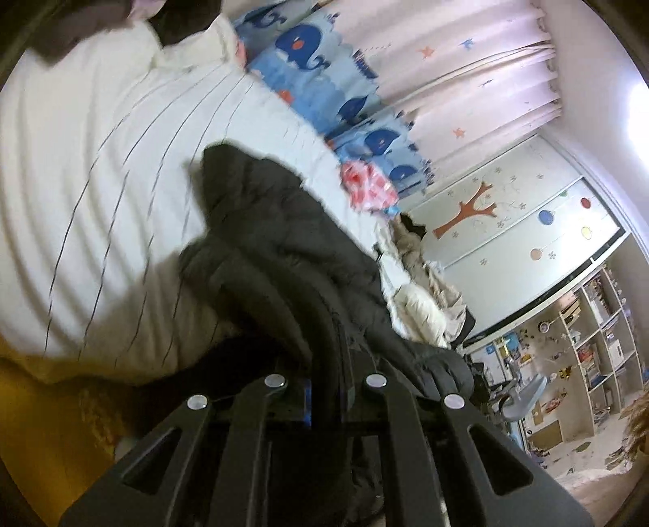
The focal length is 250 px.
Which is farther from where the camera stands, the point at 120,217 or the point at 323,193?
the point at 323,193

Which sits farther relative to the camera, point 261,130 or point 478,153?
point 478,153

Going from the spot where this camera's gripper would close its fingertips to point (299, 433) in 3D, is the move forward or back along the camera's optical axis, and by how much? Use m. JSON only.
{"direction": "back", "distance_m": 0.061}

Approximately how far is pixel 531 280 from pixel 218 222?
1.902 metres

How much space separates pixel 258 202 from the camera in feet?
1.148

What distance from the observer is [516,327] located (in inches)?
52.02

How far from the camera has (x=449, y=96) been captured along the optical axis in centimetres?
105.3

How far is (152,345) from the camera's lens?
221mm

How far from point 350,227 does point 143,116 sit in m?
0.781

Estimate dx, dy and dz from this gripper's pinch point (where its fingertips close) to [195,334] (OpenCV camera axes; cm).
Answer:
(-14.4, 3.6, 11.7)

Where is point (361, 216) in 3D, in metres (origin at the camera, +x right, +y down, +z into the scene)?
(0.180, -0.265, 1.181)

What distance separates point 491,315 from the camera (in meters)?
1.450

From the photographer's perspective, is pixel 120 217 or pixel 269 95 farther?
pixel 269 95

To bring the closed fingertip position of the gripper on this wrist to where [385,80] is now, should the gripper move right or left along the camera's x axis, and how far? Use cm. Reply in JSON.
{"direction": "right", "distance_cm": 33.7}

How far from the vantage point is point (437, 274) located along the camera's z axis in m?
1.553

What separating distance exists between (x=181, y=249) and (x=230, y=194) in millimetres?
123

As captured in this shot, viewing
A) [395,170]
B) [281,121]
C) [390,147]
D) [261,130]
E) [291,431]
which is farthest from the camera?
[395,170]

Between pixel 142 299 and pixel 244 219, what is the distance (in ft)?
0.524

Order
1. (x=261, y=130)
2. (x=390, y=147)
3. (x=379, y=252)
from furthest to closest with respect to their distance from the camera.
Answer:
(x=390, y=147) → (x=379, y=252) → (x=261, y=130)

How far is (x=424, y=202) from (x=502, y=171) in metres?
0.792

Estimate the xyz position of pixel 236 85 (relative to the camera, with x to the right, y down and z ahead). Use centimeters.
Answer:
(-31.6, -67.2, 67.7)

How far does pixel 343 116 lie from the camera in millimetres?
1218

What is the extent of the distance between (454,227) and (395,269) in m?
1.000

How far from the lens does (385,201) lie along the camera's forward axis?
1.361 m

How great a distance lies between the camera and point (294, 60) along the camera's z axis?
856mm

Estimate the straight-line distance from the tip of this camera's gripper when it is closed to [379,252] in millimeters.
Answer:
1013

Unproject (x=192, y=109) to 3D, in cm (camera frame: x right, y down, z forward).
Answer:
(-29.3, -36.1, 41.3)
